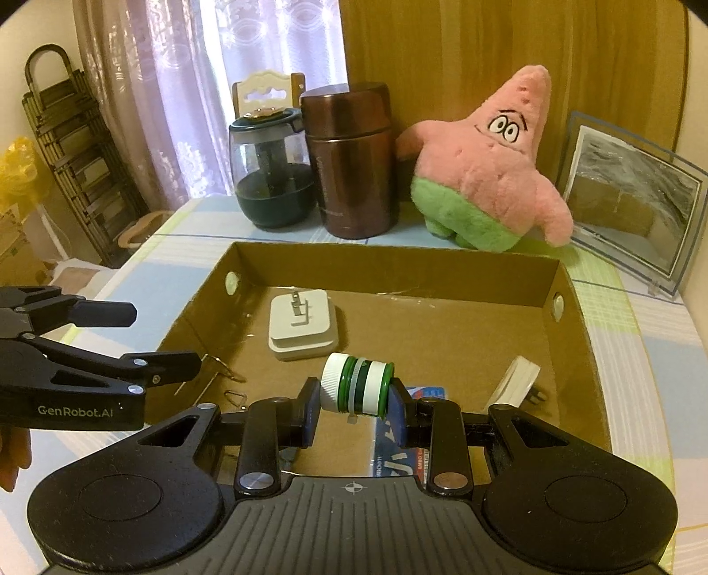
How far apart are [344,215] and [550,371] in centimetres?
29.9

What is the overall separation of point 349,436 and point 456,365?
11.0cm

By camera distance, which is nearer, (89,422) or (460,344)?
(89,422)

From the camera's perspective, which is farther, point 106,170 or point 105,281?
point 106,170

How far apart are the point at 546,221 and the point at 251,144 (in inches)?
14.67

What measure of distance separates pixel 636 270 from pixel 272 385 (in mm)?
458

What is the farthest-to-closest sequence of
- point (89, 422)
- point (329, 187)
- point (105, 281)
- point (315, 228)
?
1. point (105, 281)
2. point (315, 228)
3. point (329, 187)
4. point (89, 422)

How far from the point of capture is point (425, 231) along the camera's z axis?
1.388 feet

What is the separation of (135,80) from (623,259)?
2014mm

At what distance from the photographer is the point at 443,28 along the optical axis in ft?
0.952

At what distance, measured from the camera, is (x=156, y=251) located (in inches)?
18.17

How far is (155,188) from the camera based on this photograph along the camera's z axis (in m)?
1.663

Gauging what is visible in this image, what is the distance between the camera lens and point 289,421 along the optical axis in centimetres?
9.1

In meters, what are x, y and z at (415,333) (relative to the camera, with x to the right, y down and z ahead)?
(0.058, 0.025, 0.304)

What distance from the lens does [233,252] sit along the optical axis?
0.332 meters

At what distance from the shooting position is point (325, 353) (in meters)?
0.293

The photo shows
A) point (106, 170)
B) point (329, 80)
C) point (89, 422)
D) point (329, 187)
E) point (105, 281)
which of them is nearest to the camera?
point (89, 422)

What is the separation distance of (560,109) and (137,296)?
62.5cm

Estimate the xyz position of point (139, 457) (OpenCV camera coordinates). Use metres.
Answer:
(-0.047, 0.033, 0.056)

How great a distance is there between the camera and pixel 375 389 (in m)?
0.123

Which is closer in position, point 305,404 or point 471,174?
point 305,404

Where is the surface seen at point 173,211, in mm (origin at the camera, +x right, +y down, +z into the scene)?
(-1087, -572, 1739)

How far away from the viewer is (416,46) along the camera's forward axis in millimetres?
317
